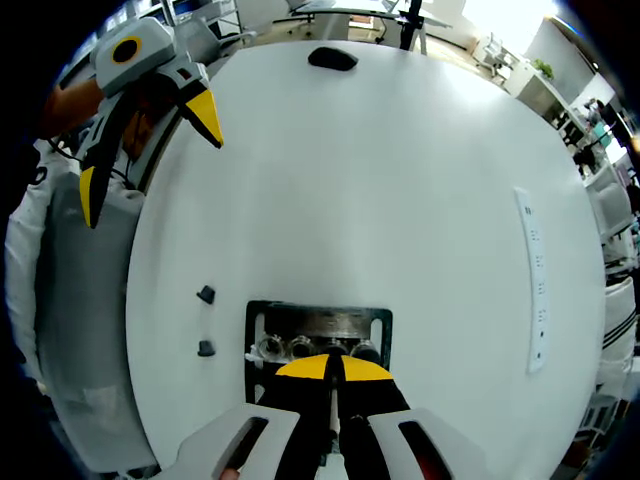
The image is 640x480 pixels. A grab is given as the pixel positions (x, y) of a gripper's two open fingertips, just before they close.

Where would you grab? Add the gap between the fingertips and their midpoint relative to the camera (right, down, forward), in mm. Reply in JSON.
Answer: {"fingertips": [[208, 314], [211, 276]], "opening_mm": 39, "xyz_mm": [-122, 40, 190]}

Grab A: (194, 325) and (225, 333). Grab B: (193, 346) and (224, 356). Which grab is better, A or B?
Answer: B

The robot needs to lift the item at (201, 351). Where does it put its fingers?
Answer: [[190, 347], [226, 350]]

